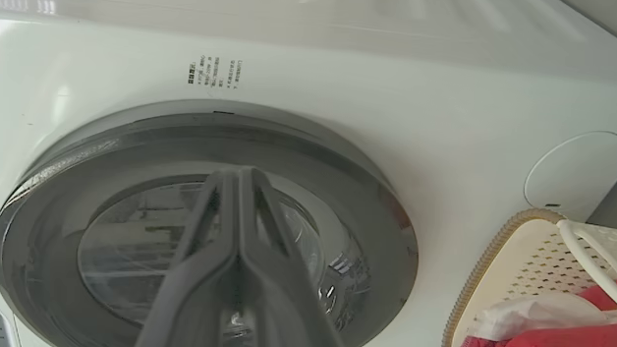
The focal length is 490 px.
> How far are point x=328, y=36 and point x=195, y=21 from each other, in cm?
11.8 cm
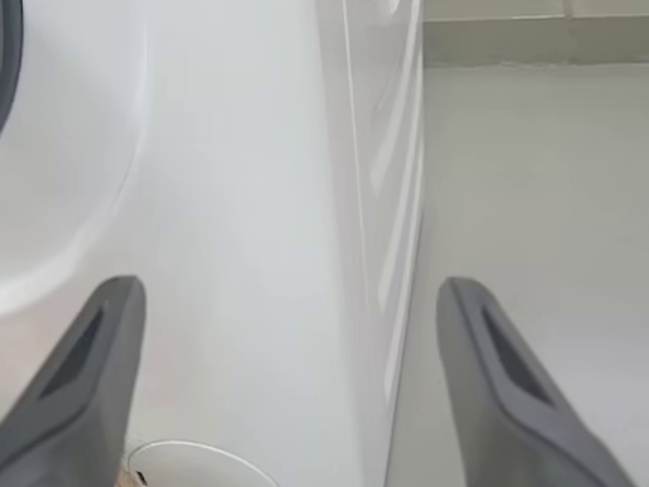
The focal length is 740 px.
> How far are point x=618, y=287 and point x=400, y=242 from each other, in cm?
26.5 cm
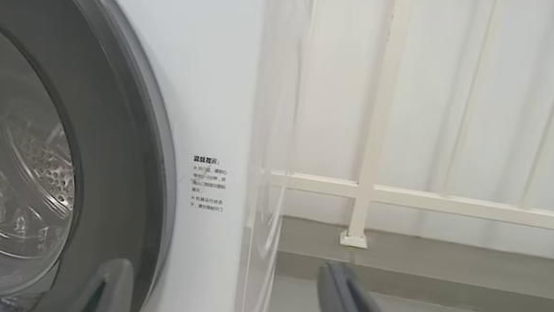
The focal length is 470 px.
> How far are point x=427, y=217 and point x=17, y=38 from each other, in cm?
124.8 cm
